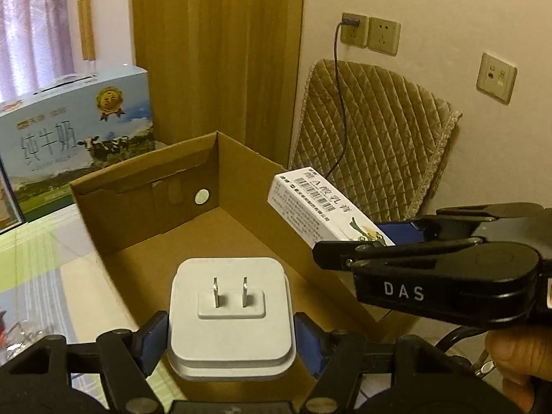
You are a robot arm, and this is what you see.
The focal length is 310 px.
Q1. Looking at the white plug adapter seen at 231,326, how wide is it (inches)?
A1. 2 in

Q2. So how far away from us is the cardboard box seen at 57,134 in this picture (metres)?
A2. 0.41 m

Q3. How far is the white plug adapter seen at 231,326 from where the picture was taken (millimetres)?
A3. 132 mm

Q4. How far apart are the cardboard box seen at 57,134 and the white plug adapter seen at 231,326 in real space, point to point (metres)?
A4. 0.45 m

